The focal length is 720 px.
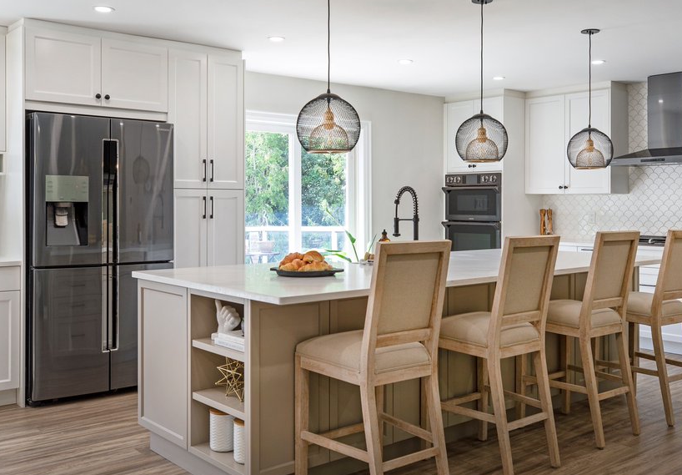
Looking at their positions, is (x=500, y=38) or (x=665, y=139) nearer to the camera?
(x=500, y=38)

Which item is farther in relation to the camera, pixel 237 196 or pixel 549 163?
pixel 549 163

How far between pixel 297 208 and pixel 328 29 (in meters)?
2.67

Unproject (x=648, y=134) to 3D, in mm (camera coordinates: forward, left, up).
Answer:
(6176, -2653, 886)

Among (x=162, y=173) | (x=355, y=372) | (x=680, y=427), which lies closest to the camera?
(x=355, y=372)

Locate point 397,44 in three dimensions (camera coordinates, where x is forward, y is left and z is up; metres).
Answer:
(5.15, -0.40, 1.38)

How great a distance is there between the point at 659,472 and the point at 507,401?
0.90m

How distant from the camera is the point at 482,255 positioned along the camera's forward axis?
4830 millimetres

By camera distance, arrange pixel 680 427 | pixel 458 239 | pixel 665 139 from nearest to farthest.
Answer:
1. pixel 680 427
2. pixel 665 139
3. pixel 458 239

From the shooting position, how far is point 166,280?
3291 millimetres

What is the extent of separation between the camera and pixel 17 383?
449 cm

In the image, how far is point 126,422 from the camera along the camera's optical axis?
13.4 feet

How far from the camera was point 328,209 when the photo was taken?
6.90 metres

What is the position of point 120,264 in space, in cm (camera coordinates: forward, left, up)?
(470, 142, -17)

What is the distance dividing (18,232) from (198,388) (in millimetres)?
2020

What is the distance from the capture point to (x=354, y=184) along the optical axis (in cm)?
705

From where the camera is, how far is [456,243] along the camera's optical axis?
742 centimetres

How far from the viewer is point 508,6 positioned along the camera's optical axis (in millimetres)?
4149

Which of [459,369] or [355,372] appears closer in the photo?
[355,372]

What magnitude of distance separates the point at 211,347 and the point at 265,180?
3.55 metres

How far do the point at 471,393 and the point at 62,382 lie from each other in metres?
2.53

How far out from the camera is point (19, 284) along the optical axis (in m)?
4.48

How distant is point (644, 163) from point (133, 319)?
442cm
